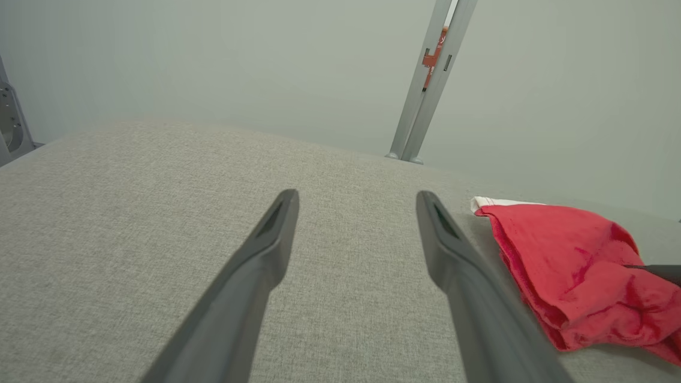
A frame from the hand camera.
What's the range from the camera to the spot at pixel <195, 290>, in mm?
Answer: Around 201 mm.
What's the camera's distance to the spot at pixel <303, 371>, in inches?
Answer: Around 6.8 in.
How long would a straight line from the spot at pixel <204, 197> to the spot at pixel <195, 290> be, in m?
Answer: Around 0.105 m.
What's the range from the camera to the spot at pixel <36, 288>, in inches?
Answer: Around 7.2 in.
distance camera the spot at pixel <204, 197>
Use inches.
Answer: Around 11.0 in.
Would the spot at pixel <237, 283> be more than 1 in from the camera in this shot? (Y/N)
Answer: Y.
